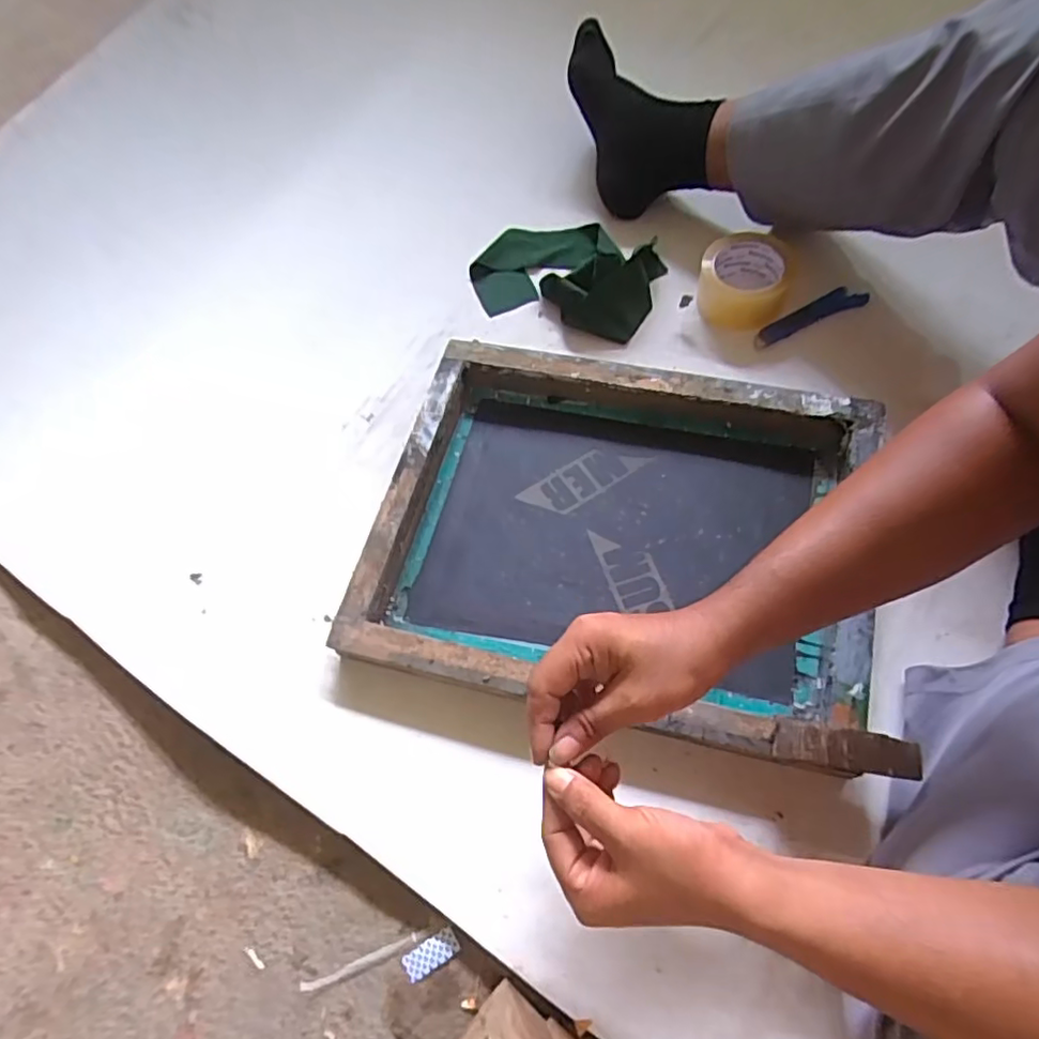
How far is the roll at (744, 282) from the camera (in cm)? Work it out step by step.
Endpoints: (744, 232), (744, 331)
Physical span: about 11.2 cm
Apparent span = 331 - 232 = 99 px
Focal length: about 630 px
Distance from the camera = focal length * physical span / apparent span = 630 * 11.2 / 99 = 71.3 cm
